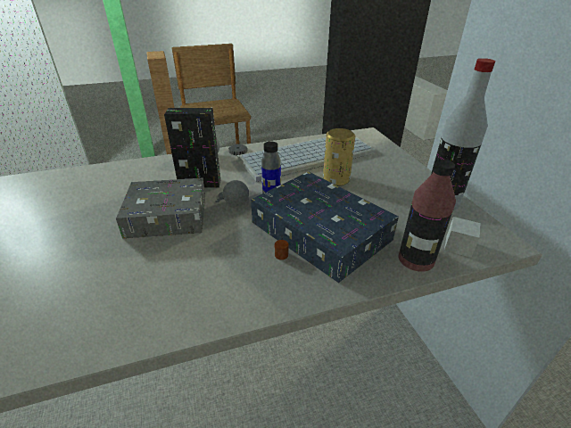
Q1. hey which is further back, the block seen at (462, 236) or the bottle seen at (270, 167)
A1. the bottle

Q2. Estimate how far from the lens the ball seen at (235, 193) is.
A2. 75.9 centimeters

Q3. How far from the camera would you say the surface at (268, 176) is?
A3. 78.9 centimeters

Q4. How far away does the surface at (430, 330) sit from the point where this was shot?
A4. 151.8 centimeters

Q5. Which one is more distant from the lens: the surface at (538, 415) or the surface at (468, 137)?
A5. the surface at (538, 415)

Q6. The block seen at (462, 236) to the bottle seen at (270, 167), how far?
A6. 39.7 centimeters

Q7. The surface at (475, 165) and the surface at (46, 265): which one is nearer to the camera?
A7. the surface at (46, 265)

